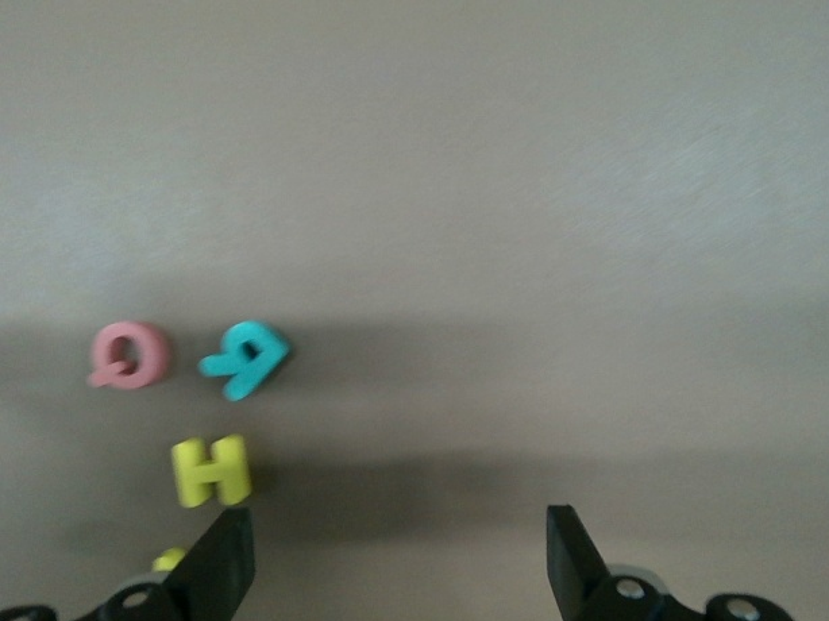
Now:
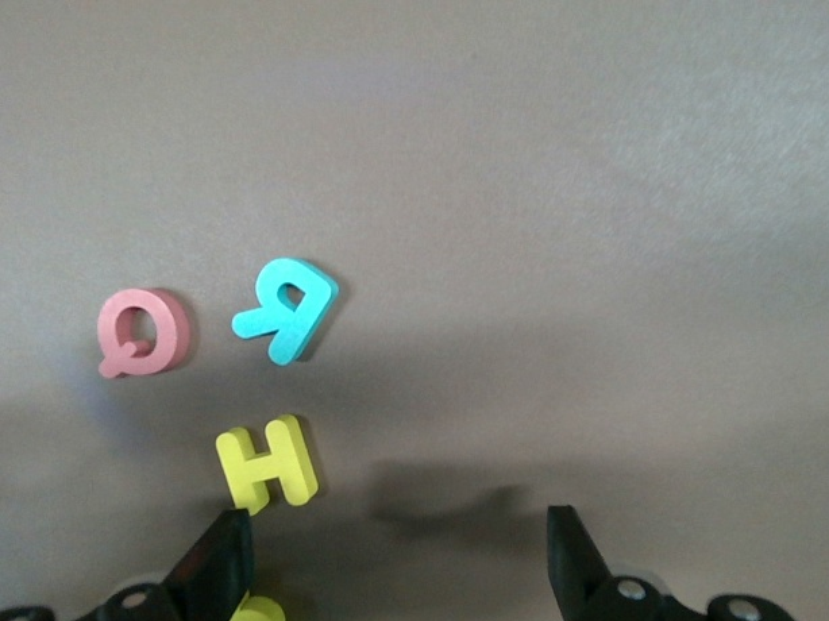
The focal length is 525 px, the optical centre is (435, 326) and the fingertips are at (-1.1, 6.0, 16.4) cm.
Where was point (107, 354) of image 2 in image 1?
[95, 369]
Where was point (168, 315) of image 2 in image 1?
[151, 345]
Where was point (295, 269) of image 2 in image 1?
[257, 330]
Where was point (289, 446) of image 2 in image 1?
[233, 459]
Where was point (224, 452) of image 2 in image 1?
[177, 458]
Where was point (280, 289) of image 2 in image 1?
[242, 344]
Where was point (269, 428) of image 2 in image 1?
[217, 444]
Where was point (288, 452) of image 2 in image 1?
[231, 463]
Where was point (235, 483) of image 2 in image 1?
[183, 482]
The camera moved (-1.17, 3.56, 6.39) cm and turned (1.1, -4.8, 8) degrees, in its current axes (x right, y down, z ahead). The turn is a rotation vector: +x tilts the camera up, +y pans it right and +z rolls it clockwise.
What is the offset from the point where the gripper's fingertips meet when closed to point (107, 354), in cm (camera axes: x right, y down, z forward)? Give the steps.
In image 1: (95, 369)
Lens distortion: small
Corrected for the turn = (95, 369) rotated by (-1.1, 4.8, -8) degrees = (163, 419)
Disparity in y = 419 - 354 = 65 px
Pixels from centre = 419 - 326 = 93 px
Depth = (focal length × move down - pixels from centre × move ahead) / disparity = (525 × 3.56 - 93 × 6.39) / 65 = (1869 - 594.27) / 65 = 1274.73 / 65 = 19.6 cm
Right of the camera ≈ -12.4 cm
Down from the camera ≈ 1.1 cm
Offset = (right, down, depth) - fingertips = (-12.4, 1.1, 19.6) - (-1.1, 6.0, 16.4) = (-11.3, -4.9, 3.2) cm
If I closed now, would that point be between the fingertips? no
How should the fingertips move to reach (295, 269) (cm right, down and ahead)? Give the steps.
In image 1: (257, 330)
Lens distortion: small
Corrected for the turn = (257, 330) rotated by (-1.1, 4.8, -8) degrees = (307, 361)
Disparity in y = 361 - 269 = 92 px
Pixels from centre = 361 - 326 = 35 px
Depth = (focal length × move down - pixels from centre × move ahead) / disparity = (525 × 3.56 - 35 × 6.39) / 92 = (1869 - 223.65) / 92 = 1645.35 / 92 = 17.9 cm
Right of the camera = (x - centre x) × depth / focal length = (295 - 435) × 17.9 / 525 = -4.8 cm
Down from the camera = (y - centre y) × depth / focal length = (269 - 326) × 17.9 / 525 = -1.9 cm
Offset = (right, down, depth) - fingertips = (-4.8, -1.9, 17.9) - (-1.1, 6.0, 16.4) = (-3.7, -7.9, 1.5) cm
If I closed now, would that point be between the fingertips? no
